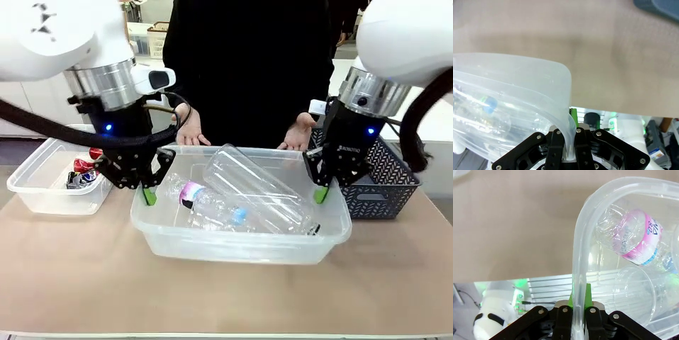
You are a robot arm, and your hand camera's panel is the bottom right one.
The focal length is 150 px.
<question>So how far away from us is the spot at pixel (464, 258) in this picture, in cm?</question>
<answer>The spot at pixel (464, 258) appears at a camera distance of 35.4 cm.</answer>
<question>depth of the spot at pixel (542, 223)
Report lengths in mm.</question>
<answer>The spot at pixel (542, 223) has a depth from the camera of 331 mm.</answer>
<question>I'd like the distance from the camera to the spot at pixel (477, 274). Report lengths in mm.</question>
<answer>Seen from the camera, the spot at pixel (477, 274) lies at a depth of 380 mm.</answer>
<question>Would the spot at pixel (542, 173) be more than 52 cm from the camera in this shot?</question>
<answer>No</answer>
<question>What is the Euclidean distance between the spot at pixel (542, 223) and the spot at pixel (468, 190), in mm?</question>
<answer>Measured in 3D, the distance from the spot at pixel (542, 223) to the spot at pixel (468, 190) is 201 mm.</answer>
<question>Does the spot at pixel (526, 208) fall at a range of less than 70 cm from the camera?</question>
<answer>Yes</answer>
